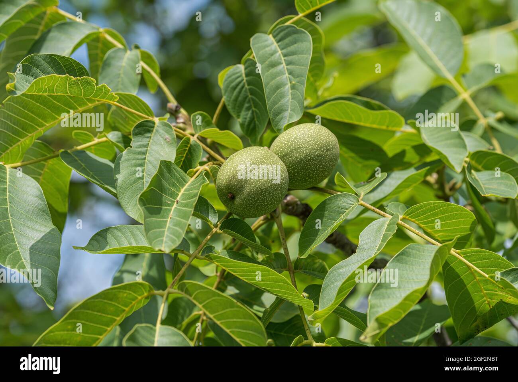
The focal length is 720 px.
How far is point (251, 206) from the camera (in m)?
0.442
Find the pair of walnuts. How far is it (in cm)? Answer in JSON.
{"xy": [277, 169], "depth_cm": 44.8}
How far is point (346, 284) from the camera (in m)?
0.403
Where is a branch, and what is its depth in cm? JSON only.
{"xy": [411, 230], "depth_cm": 44.3}
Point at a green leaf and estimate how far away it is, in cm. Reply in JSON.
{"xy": [97, 315], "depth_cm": 40.1}
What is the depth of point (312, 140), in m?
0.469
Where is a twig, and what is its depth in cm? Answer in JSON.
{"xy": [290, 266], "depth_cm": 46.4}
